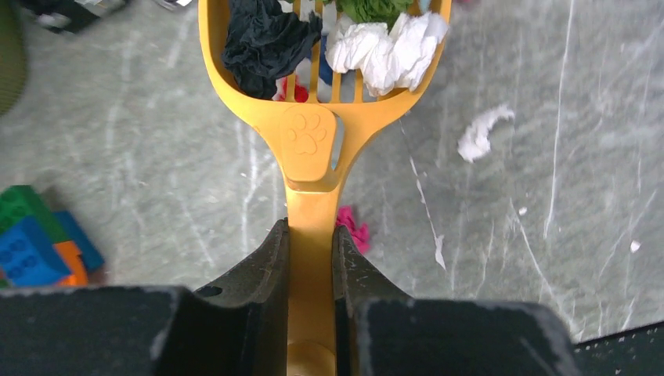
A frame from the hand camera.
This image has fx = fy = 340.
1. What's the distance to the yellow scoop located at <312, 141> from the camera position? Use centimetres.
Approximately 11.4cm.
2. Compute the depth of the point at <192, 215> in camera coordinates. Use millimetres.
Approximately 328mm.
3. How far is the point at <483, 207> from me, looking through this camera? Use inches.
Approximately 12.4in.
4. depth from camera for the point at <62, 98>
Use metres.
Approximately 0.330m.
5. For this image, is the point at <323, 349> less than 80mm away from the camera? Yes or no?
No.
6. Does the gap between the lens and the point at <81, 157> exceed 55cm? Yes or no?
No.
